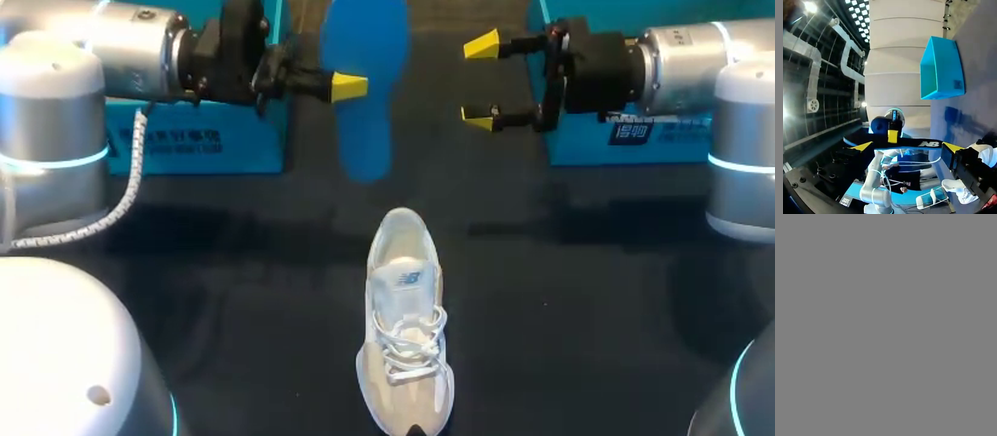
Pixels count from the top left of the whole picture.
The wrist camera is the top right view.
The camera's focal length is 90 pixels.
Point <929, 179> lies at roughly 108 cm from the camera.
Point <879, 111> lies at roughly 207 cm from the camera.
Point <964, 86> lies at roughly 31 cm from the camera.
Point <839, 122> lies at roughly 420 cm from the camera.
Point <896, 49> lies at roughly 189 cm from the camera.
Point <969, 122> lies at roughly 28 cm from the camera.
